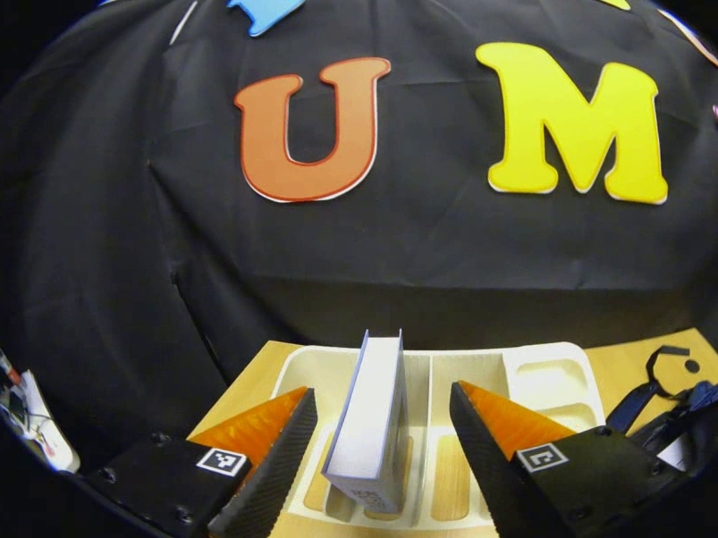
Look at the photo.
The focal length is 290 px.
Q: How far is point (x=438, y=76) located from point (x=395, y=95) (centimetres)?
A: 7.7 cm
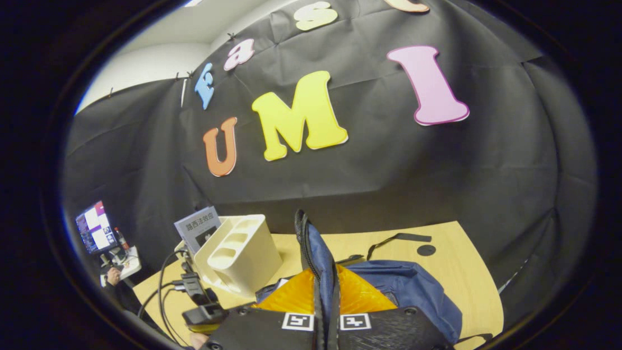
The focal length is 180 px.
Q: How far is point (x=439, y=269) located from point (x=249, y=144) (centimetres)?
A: 85.5 cm
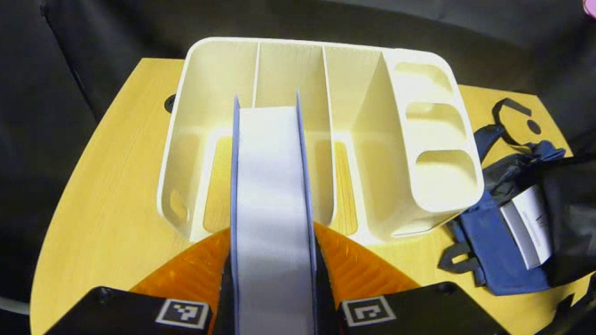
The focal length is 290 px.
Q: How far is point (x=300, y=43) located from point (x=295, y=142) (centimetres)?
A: 21.6 cm
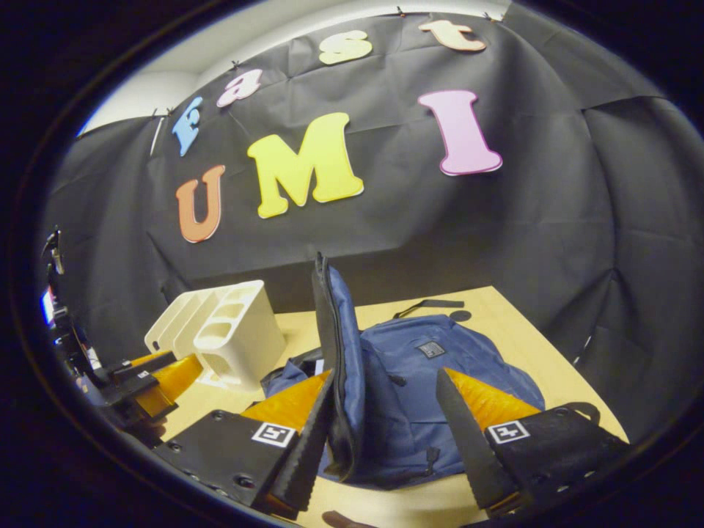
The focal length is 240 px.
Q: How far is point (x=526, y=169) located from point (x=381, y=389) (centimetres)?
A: 64.8 cm
